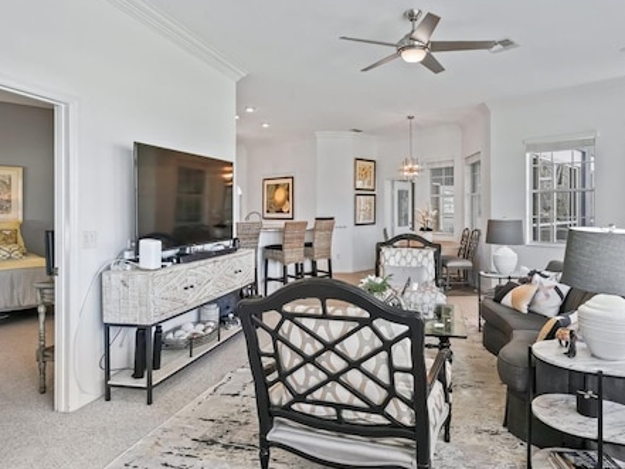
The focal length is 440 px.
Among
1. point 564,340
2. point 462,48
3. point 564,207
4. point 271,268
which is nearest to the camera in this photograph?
point 564,340

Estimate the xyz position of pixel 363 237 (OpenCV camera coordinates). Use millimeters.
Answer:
(1104, 43, 9231)

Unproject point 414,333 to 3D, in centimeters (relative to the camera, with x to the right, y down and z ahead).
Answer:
(39, 37, 167)

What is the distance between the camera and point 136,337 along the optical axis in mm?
3320

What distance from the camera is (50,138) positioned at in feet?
21.9

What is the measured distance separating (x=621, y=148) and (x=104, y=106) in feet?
18.3

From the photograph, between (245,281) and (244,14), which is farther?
(245,281)

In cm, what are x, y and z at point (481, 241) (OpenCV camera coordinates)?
(271, 11, 685)

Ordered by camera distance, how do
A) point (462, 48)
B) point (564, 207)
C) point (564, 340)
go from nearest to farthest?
point (564, 340) → point (462, 48) → point (564, 207)

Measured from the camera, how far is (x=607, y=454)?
2216 millimetres

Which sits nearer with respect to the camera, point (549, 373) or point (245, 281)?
point (549, 373)

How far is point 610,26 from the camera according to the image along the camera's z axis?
349cm

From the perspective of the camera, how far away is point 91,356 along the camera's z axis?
330 centimetres

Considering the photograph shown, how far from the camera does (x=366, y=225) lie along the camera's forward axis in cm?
929

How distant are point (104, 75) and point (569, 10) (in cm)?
359

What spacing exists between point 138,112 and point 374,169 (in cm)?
639

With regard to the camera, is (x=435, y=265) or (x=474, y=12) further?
(x=435, y=265)

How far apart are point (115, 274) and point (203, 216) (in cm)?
112

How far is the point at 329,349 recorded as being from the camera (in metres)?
1.86

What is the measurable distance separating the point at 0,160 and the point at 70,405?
189 inches

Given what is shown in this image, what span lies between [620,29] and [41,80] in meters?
4.49

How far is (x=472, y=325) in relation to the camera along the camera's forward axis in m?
4.92

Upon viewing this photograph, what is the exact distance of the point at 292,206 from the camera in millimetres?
9477
